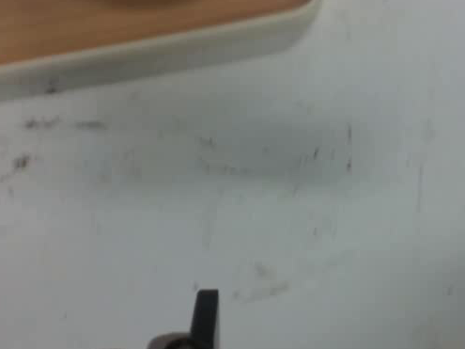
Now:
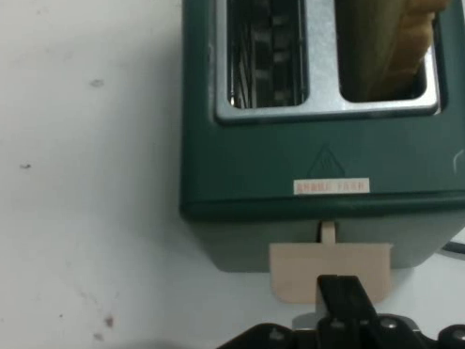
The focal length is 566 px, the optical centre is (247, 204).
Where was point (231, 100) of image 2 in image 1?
out of view
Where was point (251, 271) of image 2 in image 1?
out of view
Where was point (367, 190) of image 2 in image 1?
out of view
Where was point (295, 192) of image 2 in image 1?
out of view
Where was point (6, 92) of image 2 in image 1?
out of view
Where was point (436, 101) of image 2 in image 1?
out of view
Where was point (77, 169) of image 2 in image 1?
out of view
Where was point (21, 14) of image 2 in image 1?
out of view
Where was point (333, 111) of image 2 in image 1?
out of view
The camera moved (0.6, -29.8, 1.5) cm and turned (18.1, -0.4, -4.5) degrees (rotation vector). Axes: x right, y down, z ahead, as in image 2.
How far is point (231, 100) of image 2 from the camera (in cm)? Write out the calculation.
In image 1: out of view, so can't triangulate
Estimated depth ≈ 25.7 cm
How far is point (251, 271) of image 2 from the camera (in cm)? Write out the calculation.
In image 1: out of view, so can't triangulate
Estimated depth ≈ 36.7 cm
